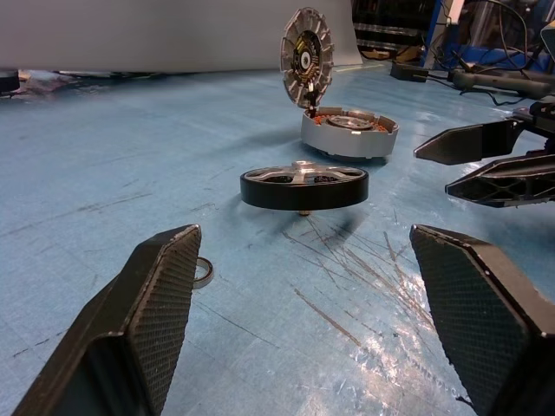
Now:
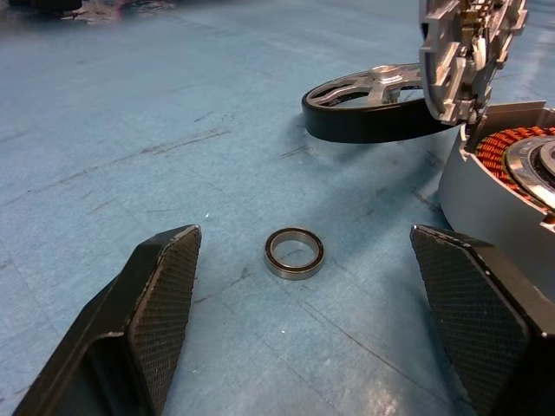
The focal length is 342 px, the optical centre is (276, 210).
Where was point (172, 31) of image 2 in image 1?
[105, 112]
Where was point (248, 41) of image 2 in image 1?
[171, 122]
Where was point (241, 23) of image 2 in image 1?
[166, 107]
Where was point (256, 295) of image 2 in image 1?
hidden
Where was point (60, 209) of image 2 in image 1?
[11, 252]
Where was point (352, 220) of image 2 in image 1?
[236, 251]
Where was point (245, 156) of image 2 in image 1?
[162, 211]
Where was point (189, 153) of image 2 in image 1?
[118, 210]
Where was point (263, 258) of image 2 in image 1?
hidden
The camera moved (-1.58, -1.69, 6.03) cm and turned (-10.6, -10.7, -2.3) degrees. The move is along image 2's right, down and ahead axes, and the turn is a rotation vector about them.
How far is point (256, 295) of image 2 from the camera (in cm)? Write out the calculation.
In image 1: hidden, so can't triangulate
Depth by eye ≈ 10.4 cm
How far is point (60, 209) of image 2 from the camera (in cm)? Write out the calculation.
In image 1: (11, 252)
Lens distortion: small
Corrected for the turn = (11, 252) rotated by (10.6, 10.7, 2.3) degrees = (102, 179)
Disparity in x = 102 - 60 = 42 px
Pixels from centre = 102 - 276 = -174 px
Depth = (focal length · move right - pixels from centre · move ahead) / disparity = (342 · (-1.58) - (-174) · 6.03) / 42 = (-540.36 - (-1049.22)) / 42 = 508.86 / 42 = 12.1 cm
